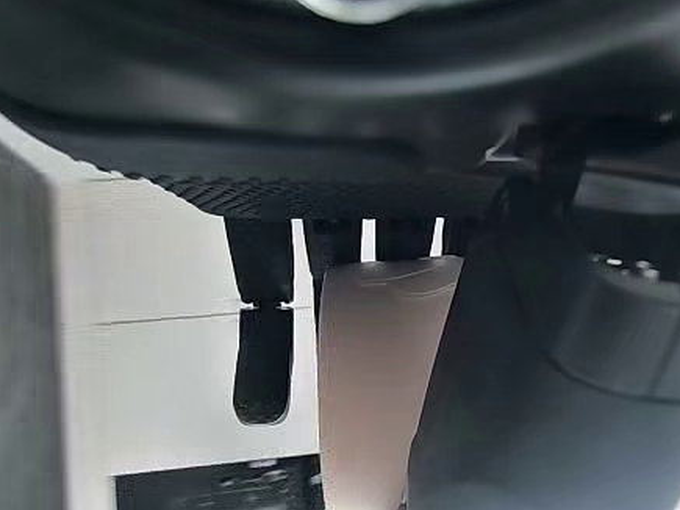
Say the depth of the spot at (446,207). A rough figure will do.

9cm.

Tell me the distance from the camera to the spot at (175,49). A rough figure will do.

6cm.

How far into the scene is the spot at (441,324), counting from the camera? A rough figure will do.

10cm.

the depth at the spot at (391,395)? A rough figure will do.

10cm.

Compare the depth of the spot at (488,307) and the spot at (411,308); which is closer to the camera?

The spot at (488,307).

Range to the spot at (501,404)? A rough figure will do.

6cm.

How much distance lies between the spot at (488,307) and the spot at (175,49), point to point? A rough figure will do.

5cm.

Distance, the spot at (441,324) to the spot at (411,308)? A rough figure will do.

1cm.

